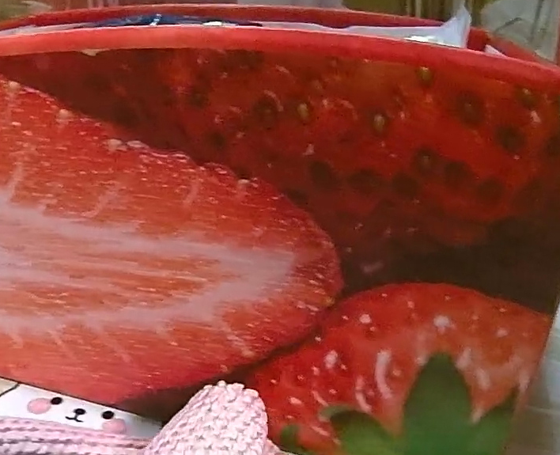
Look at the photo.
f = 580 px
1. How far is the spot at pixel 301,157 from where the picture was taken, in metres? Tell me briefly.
That's 0.146 metres.
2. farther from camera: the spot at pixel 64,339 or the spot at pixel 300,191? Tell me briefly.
The more distant is the spot at pixel 64,339.
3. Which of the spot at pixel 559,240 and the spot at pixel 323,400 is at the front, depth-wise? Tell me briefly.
Going with the spot at pixel 559,240.
